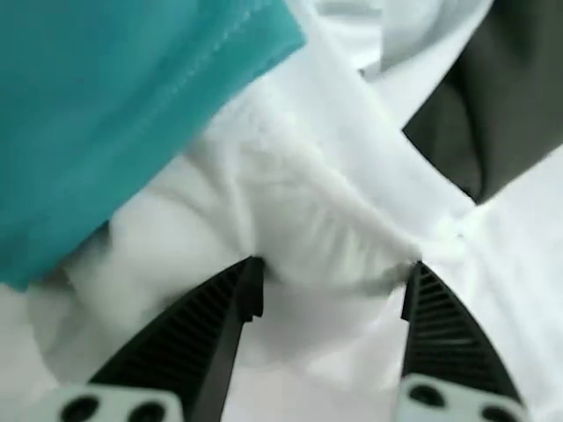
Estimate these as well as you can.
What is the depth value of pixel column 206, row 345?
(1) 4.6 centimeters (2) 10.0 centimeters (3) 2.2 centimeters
(2) 10.0 centimeters
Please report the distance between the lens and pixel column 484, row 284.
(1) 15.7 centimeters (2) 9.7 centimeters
(1) 15.7 centimeters
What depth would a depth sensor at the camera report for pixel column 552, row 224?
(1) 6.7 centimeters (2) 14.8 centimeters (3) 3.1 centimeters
(2) 14.8 centimeters
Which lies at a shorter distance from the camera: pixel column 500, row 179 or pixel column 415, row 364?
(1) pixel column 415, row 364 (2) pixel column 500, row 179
(1) pixel column 415, row 364
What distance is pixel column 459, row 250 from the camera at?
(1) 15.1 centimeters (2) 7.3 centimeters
(1) 15.1 centimeters
